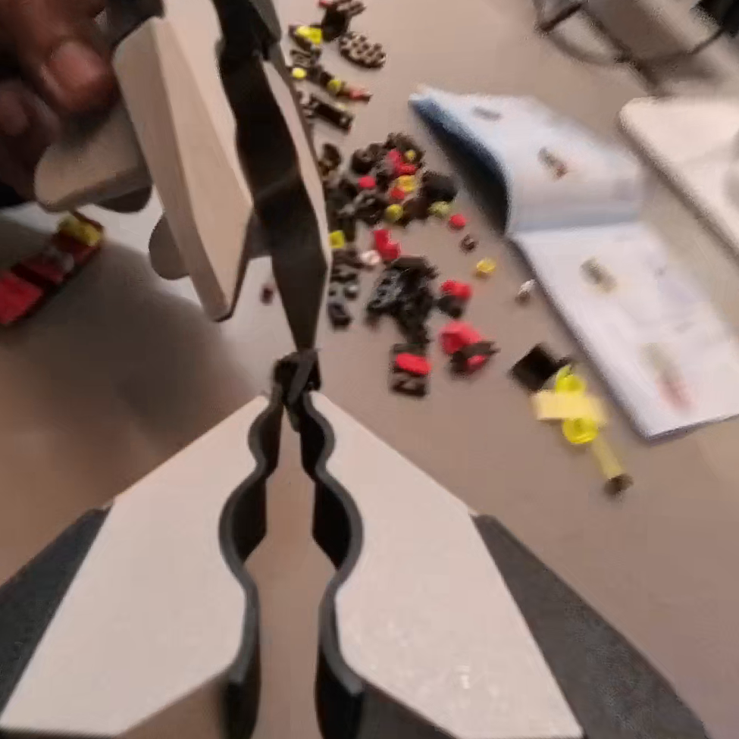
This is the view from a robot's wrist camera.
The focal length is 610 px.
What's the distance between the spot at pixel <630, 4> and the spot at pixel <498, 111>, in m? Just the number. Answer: 0.330
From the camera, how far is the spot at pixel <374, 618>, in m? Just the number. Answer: 0.074
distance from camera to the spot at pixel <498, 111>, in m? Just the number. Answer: 0.430
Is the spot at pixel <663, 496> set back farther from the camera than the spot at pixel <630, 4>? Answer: No
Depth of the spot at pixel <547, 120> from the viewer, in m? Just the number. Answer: 0.444
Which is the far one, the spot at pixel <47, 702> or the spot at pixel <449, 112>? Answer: spot at pixel <449, 112>
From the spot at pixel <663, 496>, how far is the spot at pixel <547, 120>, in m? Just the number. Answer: 0.267
